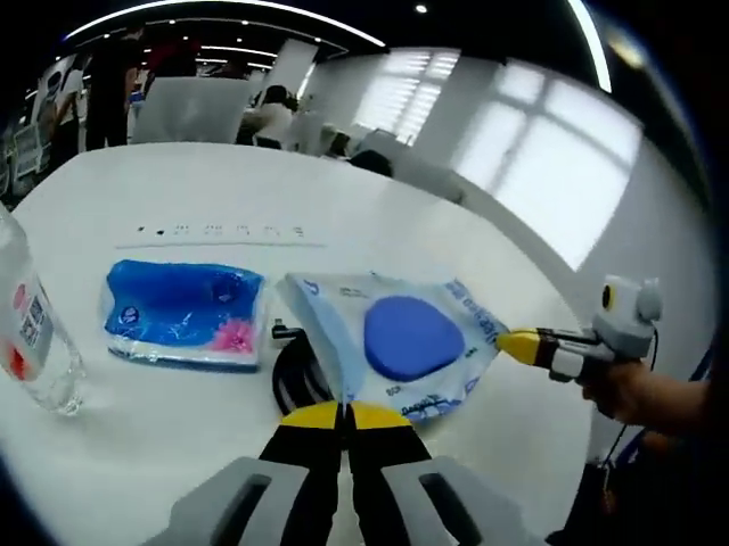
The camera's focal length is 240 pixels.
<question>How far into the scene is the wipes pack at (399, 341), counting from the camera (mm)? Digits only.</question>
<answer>163</answer>
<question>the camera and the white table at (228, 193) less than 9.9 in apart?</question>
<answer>no</answer>
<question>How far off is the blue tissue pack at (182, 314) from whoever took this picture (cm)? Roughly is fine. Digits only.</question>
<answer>16</answer>
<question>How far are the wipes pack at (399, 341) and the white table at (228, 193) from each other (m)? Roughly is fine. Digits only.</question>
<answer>0.37</answer>
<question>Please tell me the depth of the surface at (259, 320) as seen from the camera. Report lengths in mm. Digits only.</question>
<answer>186</answer>
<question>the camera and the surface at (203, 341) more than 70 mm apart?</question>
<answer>yes</answer>
